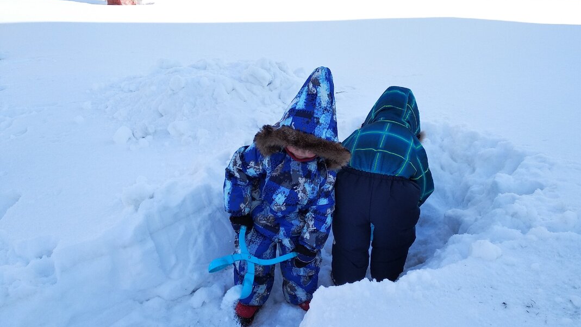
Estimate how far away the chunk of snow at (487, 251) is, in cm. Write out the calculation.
Edges: (470, 246), (501, 253)
Real size ≈ 13.6 cm
Size in pixels = sqrt((501 - 470)^2 + (253 - 246)^2) = 32 px
Focal length ≈ 400 px
Depth = focal length * real size / size in pixels = 400 * 13.6 / 32 = 170.0 cm
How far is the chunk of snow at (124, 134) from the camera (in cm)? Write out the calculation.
Edges: (113, 138), (133, 138)
Real size ≈ 14.9 cm
Size in pixels = 133 - 113 = 20 px
Depth = focal length * real size / size in pixels = 400 * 14.9 / 20 = 298.0 cm
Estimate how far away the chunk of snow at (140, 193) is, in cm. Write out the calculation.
Edges: (125, 206), (153, 184)
Real size ≈ 20.0 cm
Size in pixels = sqrt((153 - 125)^2 + (206 - 184)^2) = 36 px
Depth = focal length * real size / size in pixels = 400 * 20.0 / 36 = 222.2 cm
